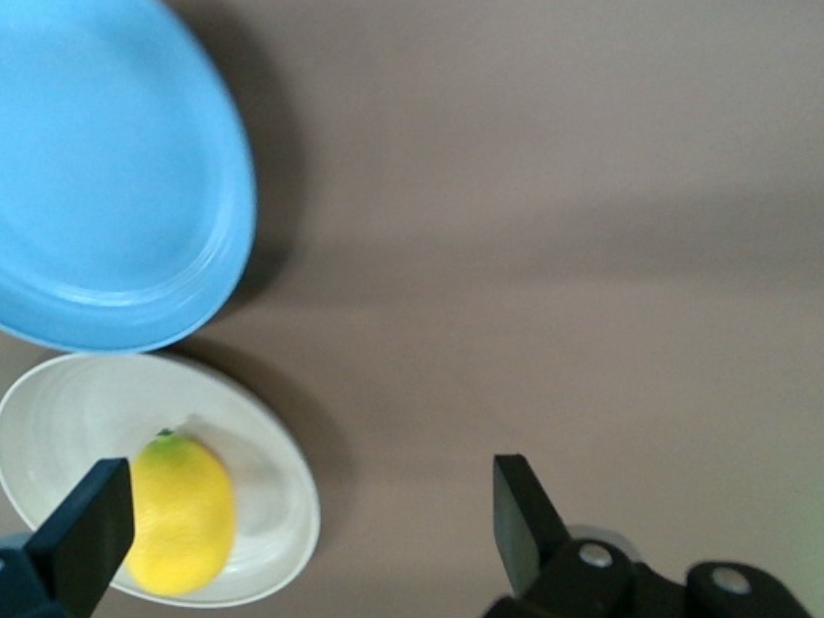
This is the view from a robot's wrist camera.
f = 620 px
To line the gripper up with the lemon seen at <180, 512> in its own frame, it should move 7.9 centimetres left and 9.9 centimetres down.
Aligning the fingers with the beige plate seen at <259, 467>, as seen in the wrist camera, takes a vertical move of 9.0 centimetres down.
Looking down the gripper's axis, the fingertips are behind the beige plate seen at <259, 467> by 17.6 centimetres.
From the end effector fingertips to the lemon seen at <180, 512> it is 19.2 centimetres.
